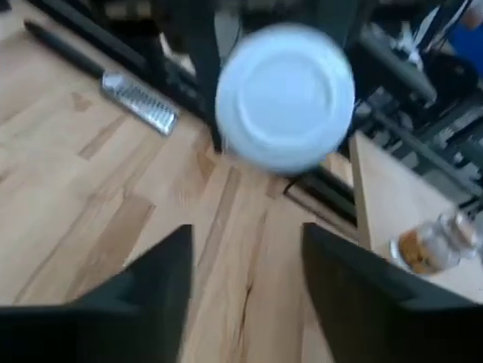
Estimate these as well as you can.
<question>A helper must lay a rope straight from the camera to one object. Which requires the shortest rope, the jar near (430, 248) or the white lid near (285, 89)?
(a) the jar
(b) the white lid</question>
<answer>b</answer>
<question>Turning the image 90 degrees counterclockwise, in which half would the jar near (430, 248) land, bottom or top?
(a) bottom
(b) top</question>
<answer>b</answer>
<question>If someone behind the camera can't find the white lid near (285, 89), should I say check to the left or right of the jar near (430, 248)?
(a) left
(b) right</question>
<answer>a</answer>
